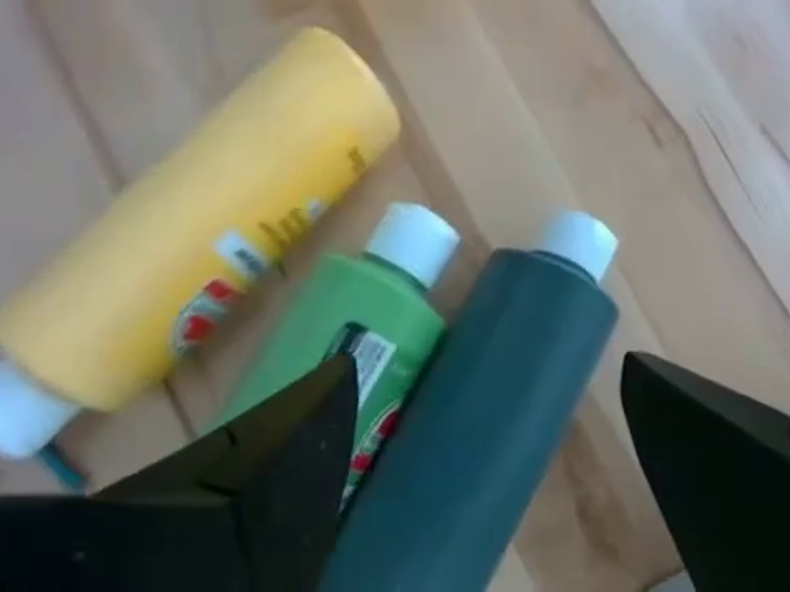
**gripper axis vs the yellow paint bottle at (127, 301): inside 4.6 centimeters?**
No.

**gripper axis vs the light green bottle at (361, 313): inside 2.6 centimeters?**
No.

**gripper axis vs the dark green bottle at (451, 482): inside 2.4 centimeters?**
No.

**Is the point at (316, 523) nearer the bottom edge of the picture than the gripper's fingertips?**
Yes.

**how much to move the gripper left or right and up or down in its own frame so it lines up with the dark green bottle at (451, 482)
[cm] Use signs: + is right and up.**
(-1.1, -5.0)

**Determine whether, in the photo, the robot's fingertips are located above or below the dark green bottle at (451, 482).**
Above.

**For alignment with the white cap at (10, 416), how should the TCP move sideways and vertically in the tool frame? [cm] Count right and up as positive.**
(-14.1, -3.4)

